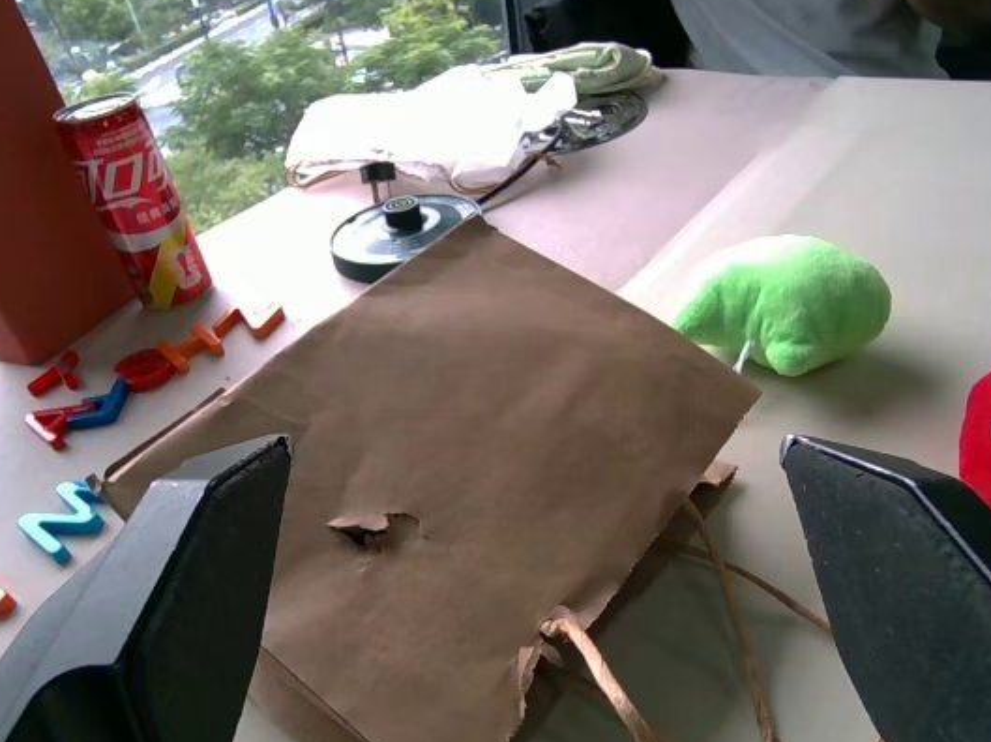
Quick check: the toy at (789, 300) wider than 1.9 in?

yes

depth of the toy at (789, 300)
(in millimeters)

327 mm

